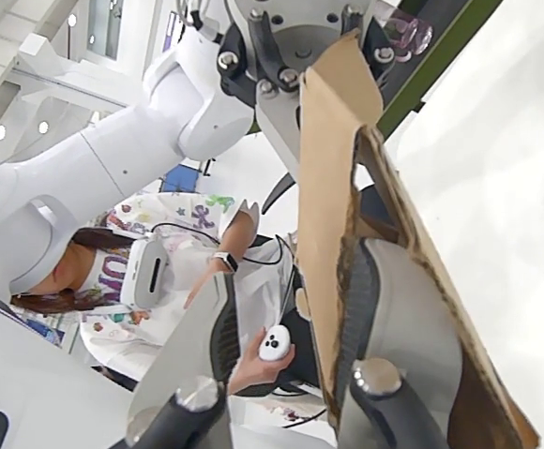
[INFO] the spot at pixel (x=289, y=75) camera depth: 214 mm
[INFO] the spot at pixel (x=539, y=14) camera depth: 451 mm
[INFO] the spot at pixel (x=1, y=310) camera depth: 415 mm
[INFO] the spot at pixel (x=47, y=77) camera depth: 5494 mm
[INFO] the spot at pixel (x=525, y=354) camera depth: 354 mm
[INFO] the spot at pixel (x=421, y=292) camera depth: 97 mm
